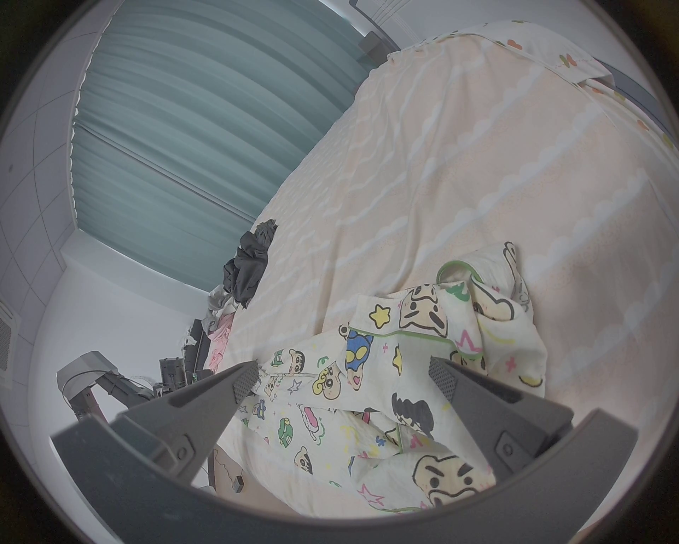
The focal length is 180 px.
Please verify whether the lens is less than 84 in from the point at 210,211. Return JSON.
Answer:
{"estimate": true}
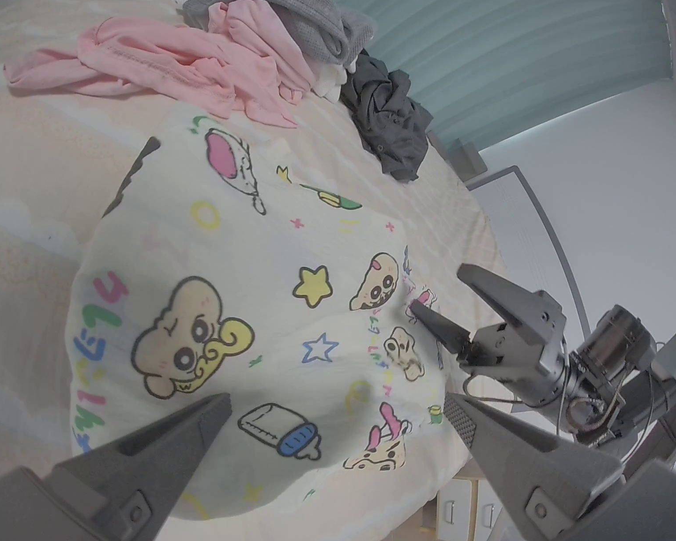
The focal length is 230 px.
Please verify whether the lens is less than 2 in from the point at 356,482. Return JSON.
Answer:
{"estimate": false}
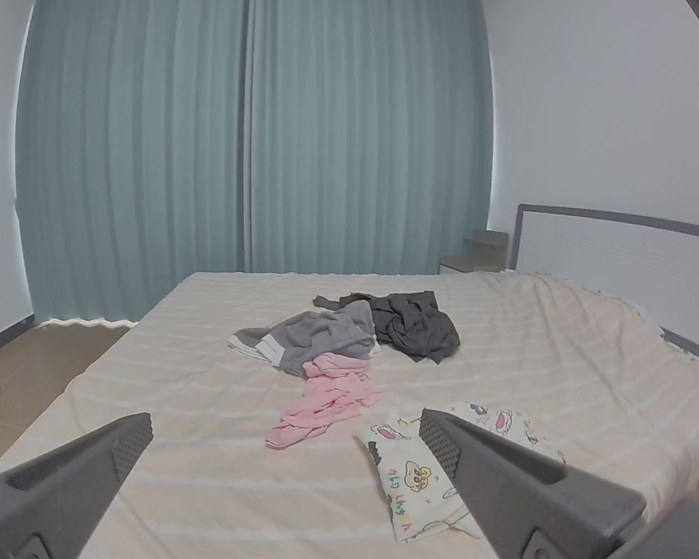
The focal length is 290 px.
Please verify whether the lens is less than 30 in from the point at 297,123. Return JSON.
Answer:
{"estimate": false}
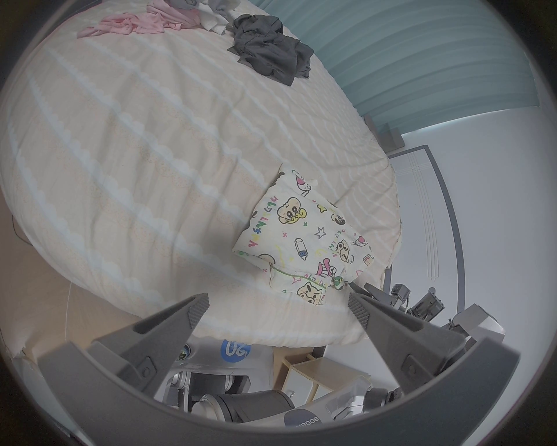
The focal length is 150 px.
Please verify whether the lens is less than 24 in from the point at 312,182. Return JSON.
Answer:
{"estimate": true}
